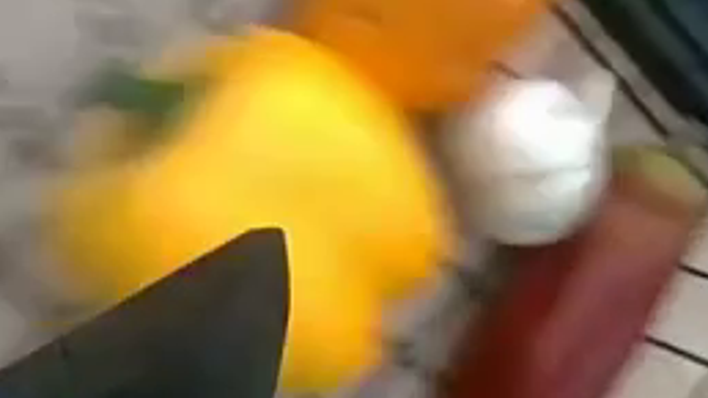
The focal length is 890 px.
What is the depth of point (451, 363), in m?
0.263
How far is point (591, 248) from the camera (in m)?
0.248
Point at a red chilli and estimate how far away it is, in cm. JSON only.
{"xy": [550, 347], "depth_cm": 24.3}
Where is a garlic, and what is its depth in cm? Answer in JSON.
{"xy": [525, 155], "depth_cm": 22.6}
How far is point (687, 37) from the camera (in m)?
0.283
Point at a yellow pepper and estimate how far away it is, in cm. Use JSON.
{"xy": [251, 193], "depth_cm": 17.7}
